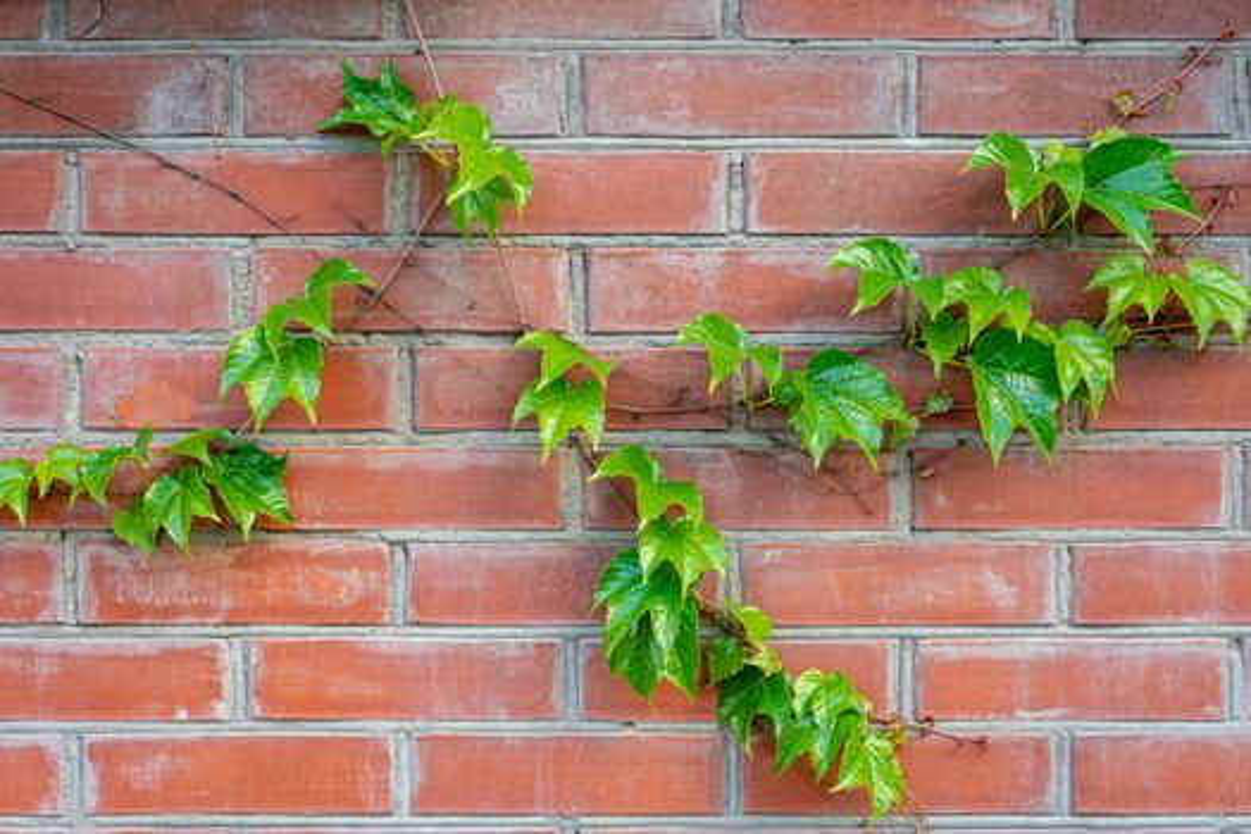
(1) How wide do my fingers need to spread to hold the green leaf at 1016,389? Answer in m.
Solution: 0.06
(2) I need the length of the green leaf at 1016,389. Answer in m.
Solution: 0.10
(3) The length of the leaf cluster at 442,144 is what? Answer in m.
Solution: 0.16
